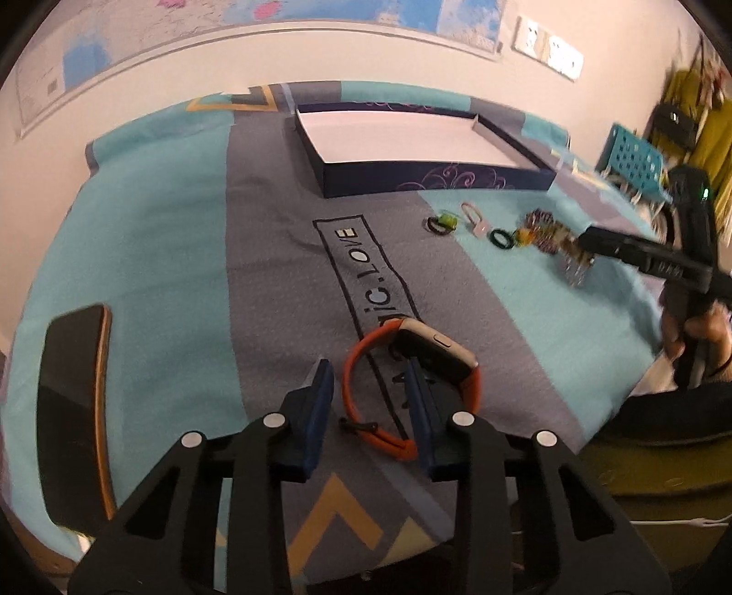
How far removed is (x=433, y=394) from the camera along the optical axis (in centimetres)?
8.9

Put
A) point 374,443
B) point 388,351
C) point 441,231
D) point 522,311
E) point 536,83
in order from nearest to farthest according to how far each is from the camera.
point 374,443 → point 388,351 → point 522,311 → point 441,231 → point 536,83

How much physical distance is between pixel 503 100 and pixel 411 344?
60.8 cm

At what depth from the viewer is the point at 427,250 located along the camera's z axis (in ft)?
0.646

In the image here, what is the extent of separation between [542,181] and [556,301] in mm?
189

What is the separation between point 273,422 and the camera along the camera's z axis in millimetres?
72

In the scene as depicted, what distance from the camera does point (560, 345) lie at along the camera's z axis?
0.161m

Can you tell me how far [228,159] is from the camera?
0.815 feet

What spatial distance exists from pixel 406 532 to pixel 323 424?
0.070 meters

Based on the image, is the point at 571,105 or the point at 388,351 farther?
the point at 571,105

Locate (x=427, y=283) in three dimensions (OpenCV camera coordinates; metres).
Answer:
(0.038, -0.007, 0.178)

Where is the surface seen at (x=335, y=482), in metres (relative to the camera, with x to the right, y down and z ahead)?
(-0.014, 0.082, 0.103)

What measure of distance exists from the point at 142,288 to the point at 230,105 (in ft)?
1.079

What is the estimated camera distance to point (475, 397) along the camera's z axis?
0.120 m

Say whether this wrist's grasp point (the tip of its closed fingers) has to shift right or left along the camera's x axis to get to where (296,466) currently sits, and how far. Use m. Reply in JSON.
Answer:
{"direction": "left", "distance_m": 0.018}

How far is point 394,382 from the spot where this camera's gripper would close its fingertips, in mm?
16

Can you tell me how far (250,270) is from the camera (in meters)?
0.166

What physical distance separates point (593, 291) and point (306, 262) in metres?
0.250

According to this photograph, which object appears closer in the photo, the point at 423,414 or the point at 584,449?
the point at 423,414

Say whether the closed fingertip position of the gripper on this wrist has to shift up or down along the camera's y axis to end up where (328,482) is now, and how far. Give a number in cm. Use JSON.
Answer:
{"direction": "down", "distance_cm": 4.7}

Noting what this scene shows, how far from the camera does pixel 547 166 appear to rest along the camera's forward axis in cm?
28.8

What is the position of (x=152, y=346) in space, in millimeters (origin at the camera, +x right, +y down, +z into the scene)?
(-124, 30, 124)

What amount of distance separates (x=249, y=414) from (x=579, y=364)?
0.208m

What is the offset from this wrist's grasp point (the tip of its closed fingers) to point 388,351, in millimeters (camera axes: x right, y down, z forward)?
(11, -5, 14)

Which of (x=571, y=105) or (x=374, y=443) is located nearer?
(x=374, y=443)

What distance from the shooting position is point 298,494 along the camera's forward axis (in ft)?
0.320

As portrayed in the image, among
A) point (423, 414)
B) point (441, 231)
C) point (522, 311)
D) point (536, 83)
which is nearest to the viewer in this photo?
point (423, 414)
